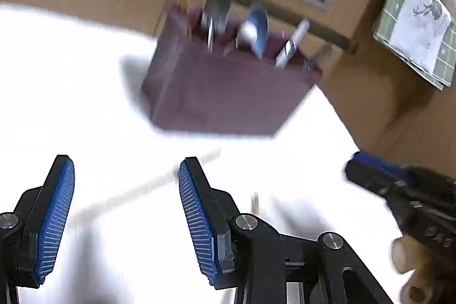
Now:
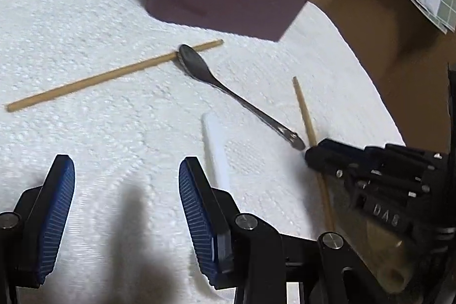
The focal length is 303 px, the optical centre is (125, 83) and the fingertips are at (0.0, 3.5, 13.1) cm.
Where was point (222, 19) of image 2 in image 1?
[222, 122]
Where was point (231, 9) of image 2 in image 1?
[230, 113]
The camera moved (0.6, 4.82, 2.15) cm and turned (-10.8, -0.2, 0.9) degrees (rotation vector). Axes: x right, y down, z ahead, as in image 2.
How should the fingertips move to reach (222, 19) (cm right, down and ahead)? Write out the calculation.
Match in image 1: (222, 122)
Lens distortion: too large to triangulate
Depth ≈ 29.0 cm
Right of the camera ≈ 9.9 cm
Down from the camera ≈ -6.5 cm
Offset = (right, down, depth) - fingertips = (9.9, -6.5, 29.0) - (0.0, 3.5, 13.1) = (9.9, -10.0, 15.9) cm
Is that point where the fingertips would close? no
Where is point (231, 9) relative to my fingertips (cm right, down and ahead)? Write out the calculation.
Match in image 1: (230, 113)
Lens distortion: too large to triangulate
Depth ≈ 28.1 cm
Right of the camera ≈ 10.5 cm
Down from the camera ≈ -7.4 cm
Offset = (right, down, depth) - fingertips = (10.5, -7.4, 28.1) - (0.0, 3.5, 13.1) = (10.5, -10.9, 15.0) cm
Is that point where the fingertips would close? no
